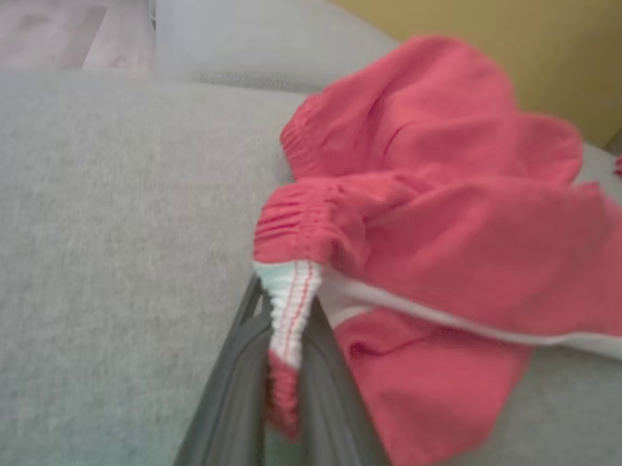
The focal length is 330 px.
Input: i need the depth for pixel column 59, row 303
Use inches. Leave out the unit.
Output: 3.8
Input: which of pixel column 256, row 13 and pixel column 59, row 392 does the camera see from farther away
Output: pixel column 256, row 13
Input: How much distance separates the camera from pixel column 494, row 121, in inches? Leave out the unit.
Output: 5.6
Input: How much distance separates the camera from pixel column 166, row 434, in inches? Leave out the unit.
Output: 3.2
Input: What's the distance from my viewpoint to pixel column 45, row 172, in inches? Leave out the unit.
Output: 5.4
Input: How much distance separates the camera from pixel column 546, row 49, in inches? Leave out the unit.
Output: 24.1
